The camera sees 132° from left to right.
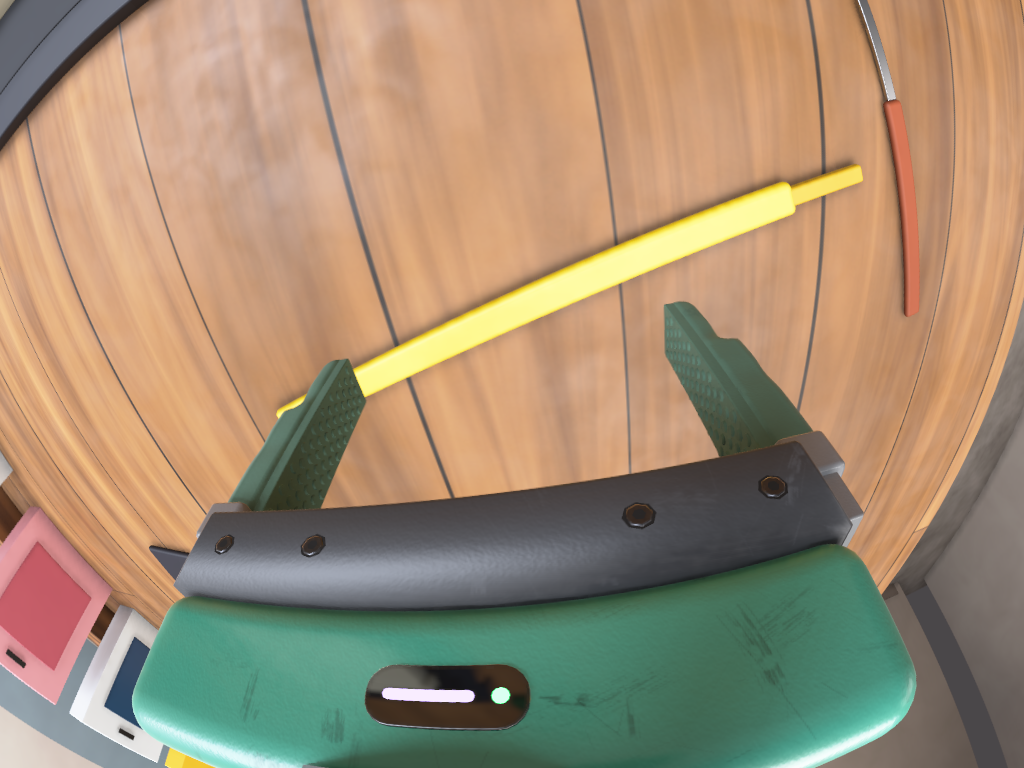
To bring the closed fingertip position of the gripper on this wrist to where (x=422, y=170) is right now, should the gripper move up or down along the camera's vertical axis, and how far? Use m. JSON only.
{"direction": "up", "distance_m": 0.087}

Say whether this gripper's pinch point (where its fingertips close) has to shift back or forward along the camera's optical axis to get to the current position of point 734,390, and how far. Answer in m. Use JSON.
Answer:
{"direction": "back", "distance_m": 0.056}

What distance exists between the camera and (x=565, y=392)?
0.248 meters

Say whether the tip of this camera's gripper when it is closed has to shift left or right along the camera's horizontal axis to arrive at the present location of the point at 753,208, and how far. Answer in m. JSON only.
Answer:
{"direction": "right", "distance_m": 0.119}

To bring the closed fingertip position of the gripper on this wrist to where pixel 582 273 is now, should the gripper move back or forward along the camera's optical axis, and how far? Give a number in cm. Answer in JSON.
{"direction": "forward", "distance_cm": 5.0}

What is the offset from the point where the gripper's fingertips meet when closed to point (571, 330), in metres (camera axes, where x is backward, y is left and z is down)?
(-0.075, -0.033, -0.018)

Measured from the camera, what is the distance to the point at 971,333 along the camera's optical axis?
0.705 feet

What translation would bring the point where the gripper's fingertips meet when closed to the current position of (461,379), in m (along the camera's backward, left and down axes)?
(-0.092, 0.025, 0.008)

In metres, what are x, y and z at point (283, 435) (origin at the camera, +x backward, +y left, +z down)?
(-0.116, 0.066, 0.015)

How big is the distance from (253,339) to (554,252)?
0.585 ft

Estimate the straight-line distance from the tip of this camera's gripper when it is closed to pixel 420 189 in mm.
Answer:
96

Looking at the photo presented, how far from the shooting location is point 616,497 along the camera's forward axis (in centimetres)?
6.2

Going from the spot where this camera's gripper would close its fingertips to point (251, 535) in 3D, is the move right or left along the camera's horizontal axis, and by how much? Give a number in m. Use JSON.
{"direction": "left", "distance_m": 0.044}

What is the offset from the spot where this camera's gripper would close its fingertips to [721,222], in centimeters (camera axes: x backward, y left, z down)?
(-3.4, -10.2, -6.7)

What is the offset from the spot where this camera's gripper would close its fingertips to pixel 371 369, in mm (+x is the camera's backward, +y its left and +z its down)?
(-80, 73, 2)

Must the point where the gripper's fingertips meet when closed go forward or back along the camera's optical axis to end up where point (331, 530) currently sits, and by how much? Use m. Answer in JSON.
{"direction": "back", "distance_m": 0.087}

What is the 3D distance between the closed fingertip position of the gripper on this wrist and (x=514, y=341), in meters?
0.080

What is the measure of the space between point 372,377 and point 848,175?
280 mm

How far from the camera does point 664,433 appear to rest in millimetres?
263
